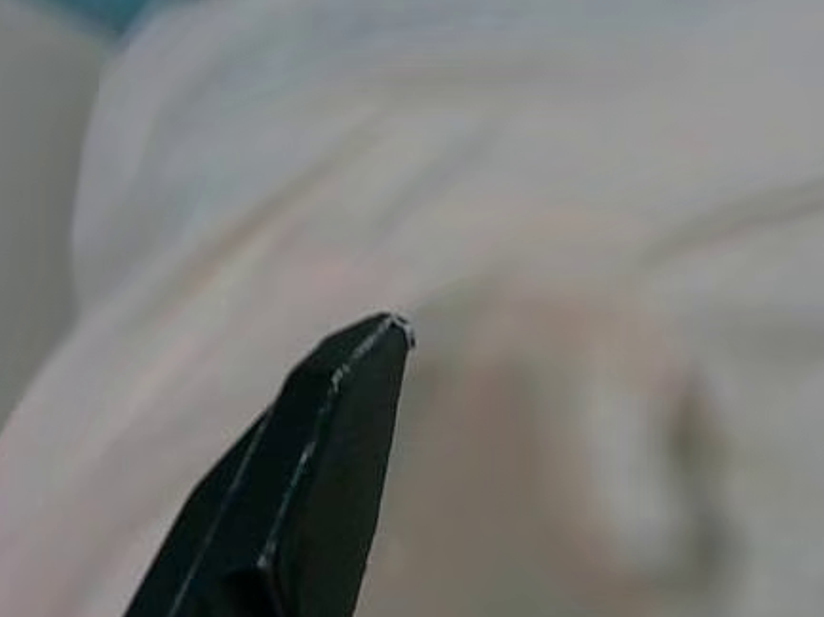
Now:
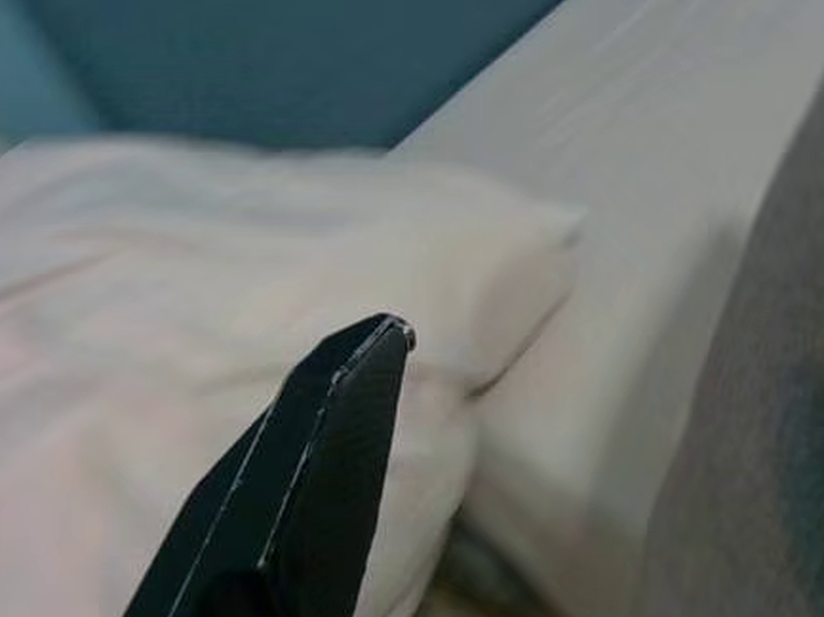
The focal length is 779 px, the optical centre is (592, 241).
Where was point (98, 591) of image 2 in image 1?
out of view
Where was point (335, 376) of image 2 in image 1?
on the gripper
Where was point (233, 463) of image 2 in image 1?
on the gripper
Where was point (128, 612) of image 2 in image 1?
on the gripper
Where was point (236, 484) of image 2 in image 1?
on the gripper
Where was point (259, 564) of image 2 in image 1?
on the gripper
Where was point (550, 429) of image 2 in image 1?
out of view
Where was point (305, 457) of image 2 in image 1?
on the gripper
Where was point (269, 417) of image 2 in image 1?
on the gripper
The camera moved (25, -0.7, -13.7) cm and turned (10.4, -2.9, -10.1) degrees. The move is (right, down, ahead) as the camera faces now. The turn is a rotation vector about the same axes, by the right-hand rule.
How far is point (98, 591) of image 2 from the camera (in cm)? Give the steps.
Same point in image 1: out of view, so can't triangulate
Estimated depth ~ 27.1 cm
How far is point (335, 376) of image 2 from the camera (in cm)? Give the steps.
Same point in image 1: it moves with the camera, so can't triangulate
Estimated depth ~ 8.8 cm
